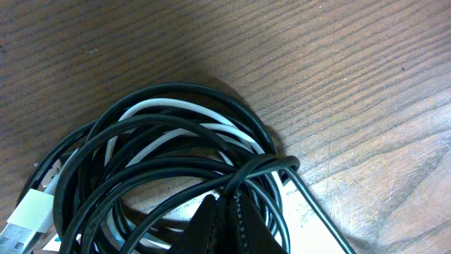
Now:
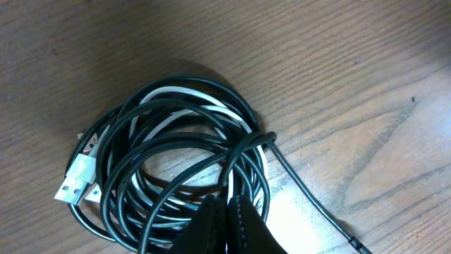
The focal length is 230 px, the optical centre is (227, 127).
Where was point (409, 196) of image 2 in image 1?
out of view
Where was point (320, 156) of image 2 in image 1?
[352, 187]
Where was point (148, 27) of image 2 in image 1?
[131, 16]
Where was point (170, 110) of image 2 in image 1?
[160, 129]
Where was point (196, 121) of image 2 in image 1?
[195, 144]
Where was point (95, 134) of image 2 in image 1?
[58, 161]
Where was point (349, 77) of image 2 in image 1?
[394, 87]
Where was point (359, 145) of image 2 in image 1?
[399, 173]
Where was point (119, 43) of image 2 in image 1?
[92, 38]
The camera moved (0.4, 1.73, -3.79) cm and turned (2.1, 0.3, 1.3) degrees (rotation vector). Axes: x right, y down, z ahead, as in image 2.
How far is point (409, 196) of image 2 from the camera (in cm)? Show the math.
Same point in image 1: out of view, so can't triangulate
Depth by eye ~ 18.9 cm
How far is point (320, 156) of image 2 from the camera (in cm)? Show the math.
Same point in image 1: (352, 187)
Lens distortion: small
Without the rotation = (352, 187) rotated by (-2.1, -0.3, -1.3) degrees = (353, 193)
Disparity in y = 193 - 156 = 37 px
Pixels from centre = 193 - 127 = 66 px
Depth = (focal length * move down - pixels from centre * move ahead) / disparity = (230 * 1.73 - 66 * (-3.79)) / 37 = (397.9 - (-250.14)) / 37 = 648.04 / 37 = 17.5 cm
